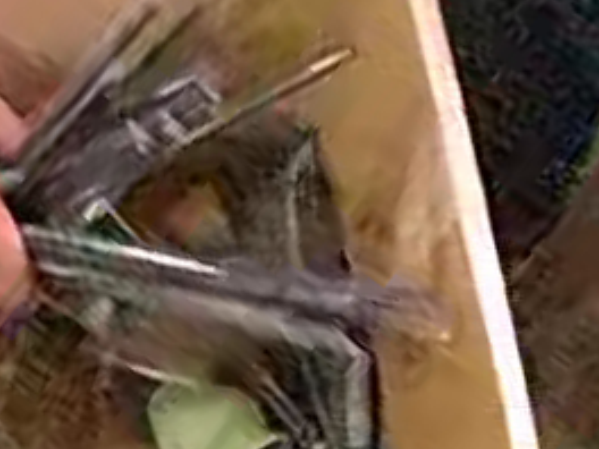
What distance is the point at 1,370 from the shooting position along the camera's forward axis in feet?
2.16

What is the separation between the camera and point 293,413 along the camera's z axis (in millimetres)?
712

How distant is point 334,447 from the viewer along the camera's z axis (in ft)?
2.36

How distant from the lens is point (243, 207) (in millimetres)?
790

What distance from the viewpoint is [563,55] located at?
0.91 m

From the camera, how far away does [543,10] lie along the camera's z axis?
880mm

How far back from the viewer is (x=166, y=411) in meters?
0.72

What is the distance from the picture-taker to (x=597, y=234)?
133.5 centimetres
